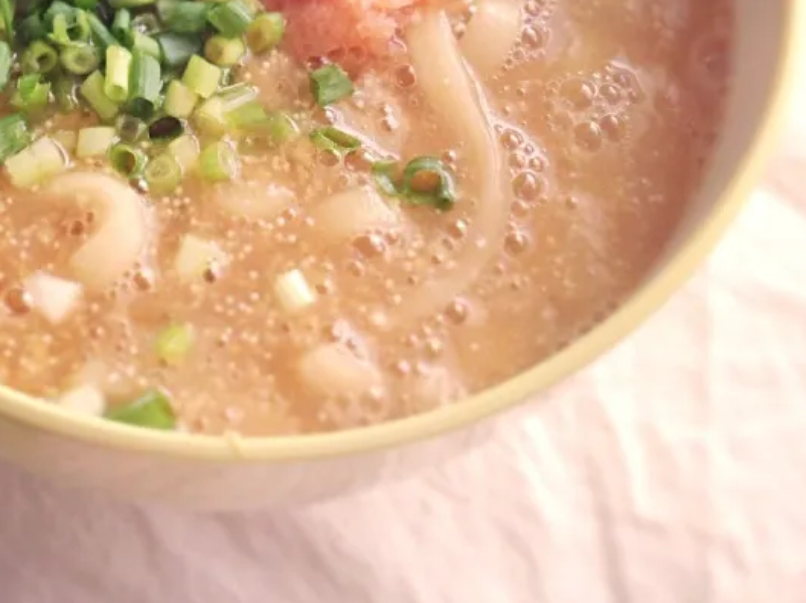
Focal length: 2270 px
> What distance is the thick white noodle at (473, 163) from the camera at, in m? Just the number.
0.338
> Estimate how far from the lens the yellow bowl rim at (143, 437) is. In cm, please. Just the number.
29.7
